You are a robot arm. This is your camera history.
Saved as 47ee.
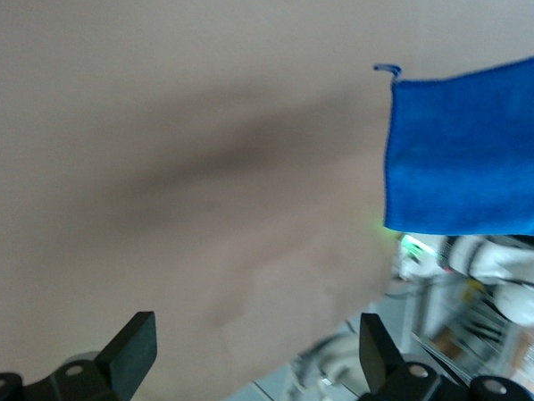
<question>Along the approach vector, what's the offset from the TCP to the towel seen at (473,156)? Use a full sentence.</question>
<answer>To be level with the towel seen at (473,156), the gripper must still advance 0.177 meters.</answer>
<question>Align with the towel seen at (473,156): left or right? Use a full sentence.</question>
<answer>Relative to the end effector, the towel seen at (473,156) falls on the right.</answer>
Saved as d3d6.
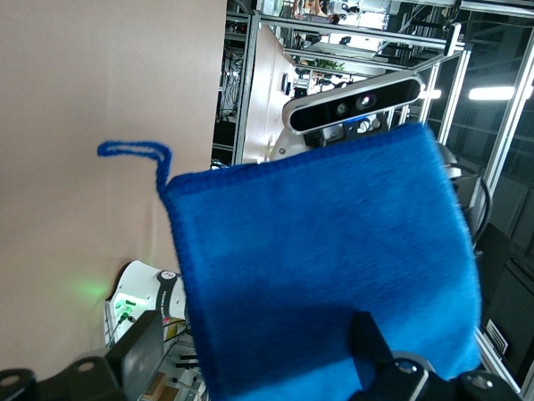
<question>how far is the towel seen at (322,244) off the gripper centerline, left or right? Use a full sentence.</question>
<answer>Taken left-right from the claw, the towel seen at (322,244) is located 0.029 meters to the right.</answer>
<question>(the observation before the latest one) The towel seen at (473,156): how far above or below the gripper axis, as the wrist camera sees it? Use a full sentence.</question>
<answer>In the eye-in-hand camera, the up/down gap between the gripper's aim and the towel seen at (473,156) is 0.093 meters up.</answer>
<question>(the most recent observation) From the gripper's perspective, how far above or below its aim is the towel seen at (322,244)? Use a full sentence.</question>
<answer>On the wrist cam picture, the towel seen at (322,244) is away from where the fingers aim, vertically, by 0.045 meters up.</answer>
